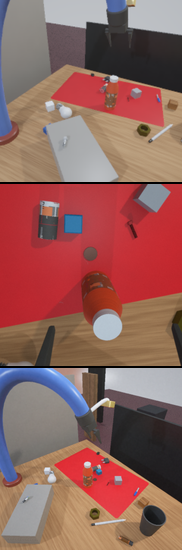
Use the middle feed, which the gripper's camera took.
Query: Side offset from my fingertips to the block near (151,196) in metres? Answer in JSON. Positive means left.
Result: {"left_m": -0.062}
Query: left or right to line up w/ the cube near (73,224)? Answer in JSON.
Result: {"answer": "left"}
Query: From the fingertips, how far forward (along the gripper axis) is the bottle near (101,305) in metres? Answer in JSON.
Result: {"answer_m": 0.096}
Query: In this picture, the battery near (48,220) is left of the gripper or right? Answer in JSON.
Result: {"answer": "left"}
Query: The coin near (90,253) is on the left or the right of the end effector? Answer in JSON.
Result: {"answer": "left"}
